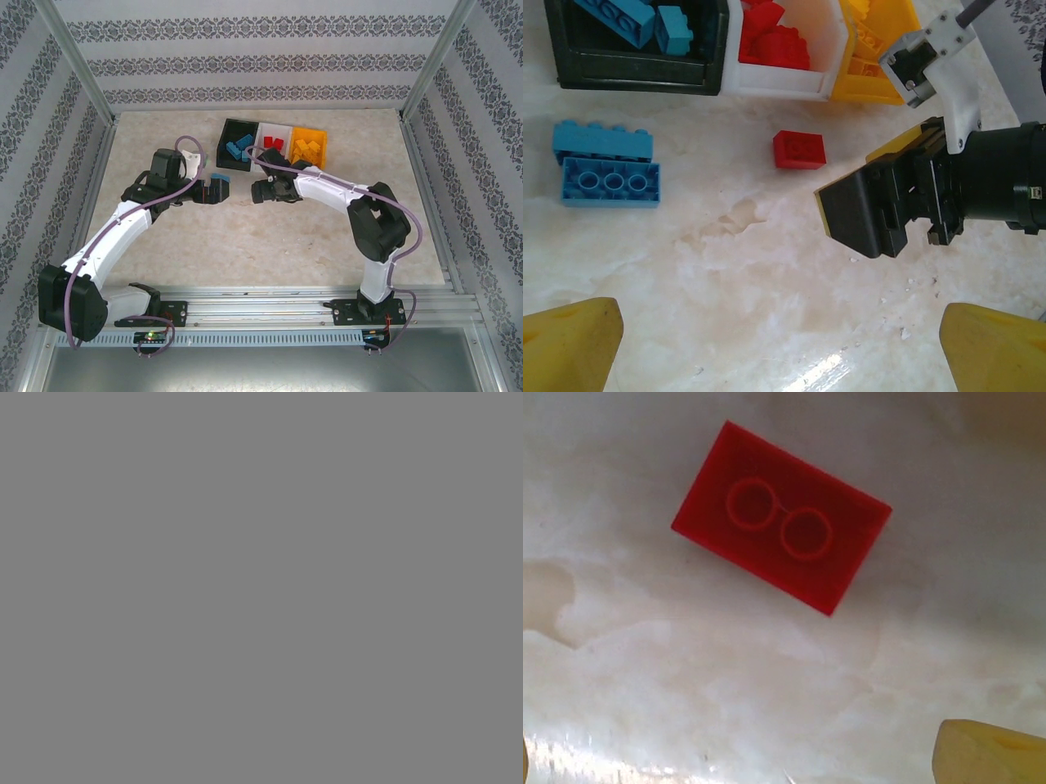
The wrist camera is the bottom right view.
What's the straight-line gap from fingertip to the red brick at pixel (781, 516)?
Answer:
2.3 in
